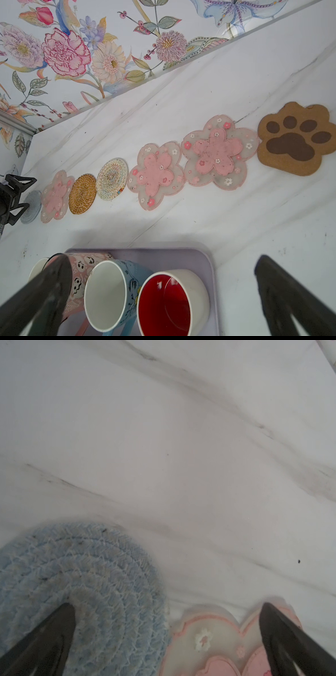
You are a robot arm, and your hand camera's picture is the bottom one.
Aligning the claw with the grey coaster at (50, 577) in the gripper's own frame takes 6.0cm to the left and 1.1cm up.
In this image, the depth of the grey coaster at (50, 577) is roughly 10.1cm.
